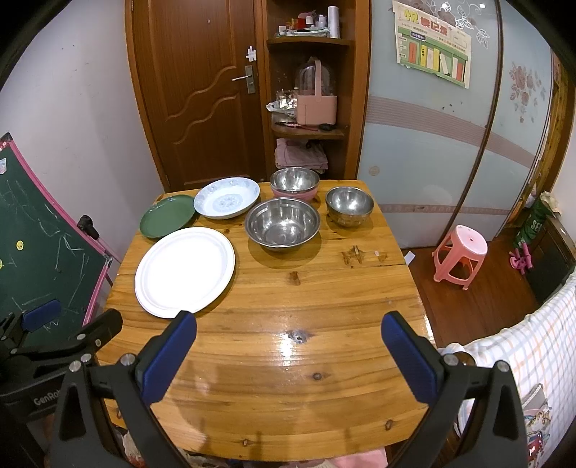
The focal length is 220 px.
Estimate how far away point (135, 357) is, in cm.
6.5
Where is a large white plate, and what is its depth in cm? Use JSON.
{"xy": [184, 271], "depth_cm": 41.4}
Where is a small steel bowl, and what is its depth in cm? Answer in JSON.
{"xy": [349, 205], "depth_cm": 48.8}
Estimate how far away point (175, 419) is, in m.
0.223
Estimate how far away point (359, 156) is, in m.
0.831
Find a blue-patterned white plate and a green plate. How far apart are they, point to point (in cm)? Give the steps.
Blue-patterned white plate: at (226, 197), depth ≈ 57.2 cm
Green plate: at (168, 216), depth ≈ 53.2 cm
Gap across the image ≈ 16.8 cm
Depth gap = 57.2 - 53.2 = 4.0 cm
Total distance = √(gap across the image² + depth gap²) = √(16.8² + 4.0²) = 17.3 cm
